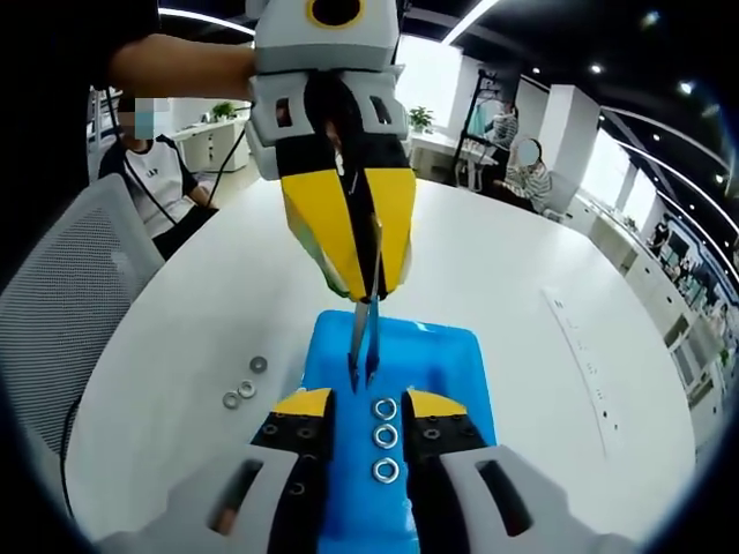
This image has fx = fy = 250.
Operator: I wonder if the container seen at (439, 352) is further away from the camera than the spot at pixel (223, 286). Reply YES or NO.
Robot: NO
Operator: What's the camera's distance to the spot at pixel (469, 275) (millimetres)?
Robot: Roughly 333 mm from the viewpoint.
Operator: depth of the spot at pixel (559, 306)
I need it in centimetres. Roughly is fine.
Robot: The spot at pixel (559, 306) sits about 31 cm away.
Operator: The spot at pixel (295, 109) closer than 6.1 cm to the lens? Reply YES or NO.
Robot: NO
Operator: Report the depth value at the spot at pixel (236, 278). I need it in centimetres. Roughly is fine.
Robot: Depth: 25 cm.
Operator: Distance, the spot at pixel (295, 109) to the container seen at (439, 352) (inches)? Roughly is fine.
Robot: Around 8 in, point to point.
